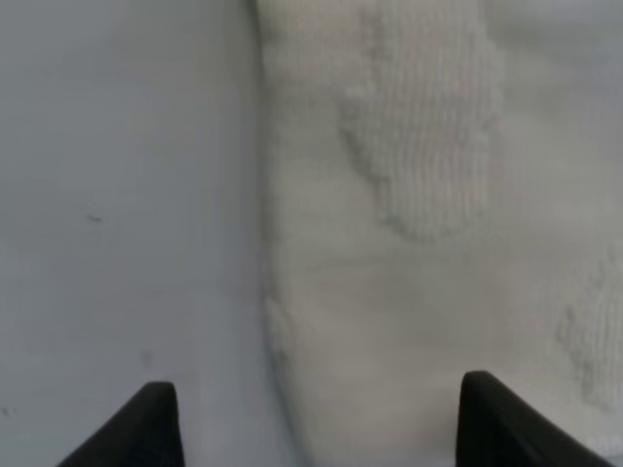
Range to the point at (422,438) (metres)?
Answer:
That's 0.138 m.
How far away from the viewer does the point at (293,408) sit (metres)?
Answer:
0.139 m or so.
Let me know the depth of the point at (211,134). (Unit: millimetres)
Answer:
The camera is 124 mm from the point at (211,134).
